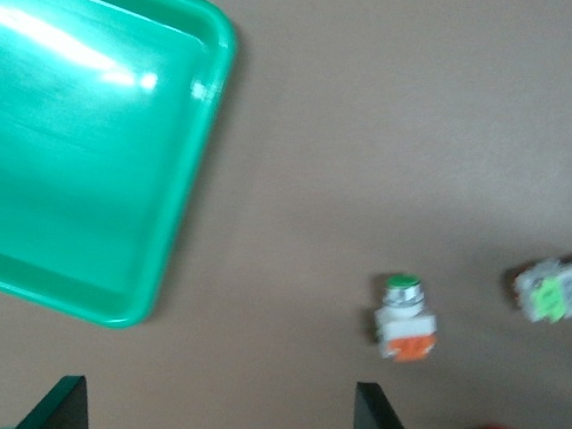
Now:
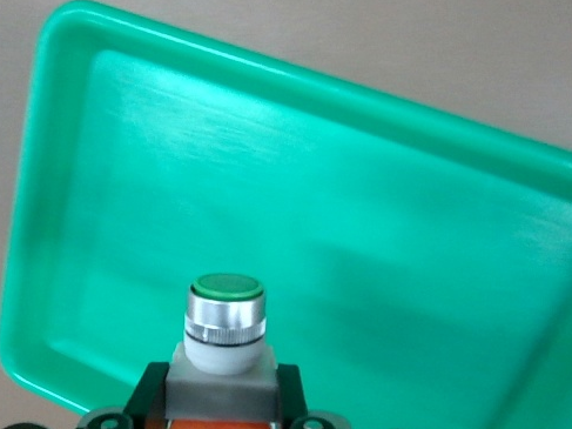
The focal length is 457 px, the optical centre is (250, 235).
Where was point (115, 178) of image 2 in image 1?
out of view
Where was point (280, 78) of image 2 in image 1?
out of view
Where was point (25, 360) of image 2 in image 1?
out of view
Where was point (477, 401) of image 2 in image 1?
[136, 189]
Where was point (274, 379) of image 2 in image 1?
on the gripper
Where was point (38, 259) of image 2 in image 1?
out of view
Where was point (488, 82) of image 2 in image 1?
out of view
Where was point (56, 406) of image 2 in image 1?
out of view
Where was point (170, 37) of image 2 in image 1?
out of view
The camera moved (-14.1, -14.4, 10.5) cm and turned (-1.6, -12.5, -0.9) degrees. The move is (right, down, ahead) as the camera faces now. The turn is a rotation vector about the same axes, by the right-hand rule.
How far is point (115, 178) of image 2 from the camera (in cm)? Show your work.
In image 1: out of view, so can't triangulate
Depth by eye ≈ 27.9 cm
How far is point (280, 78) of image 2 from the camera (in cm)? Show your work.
In image 1: out of view, so can't triangulate
Depth by eye ≈ 22.1 cm
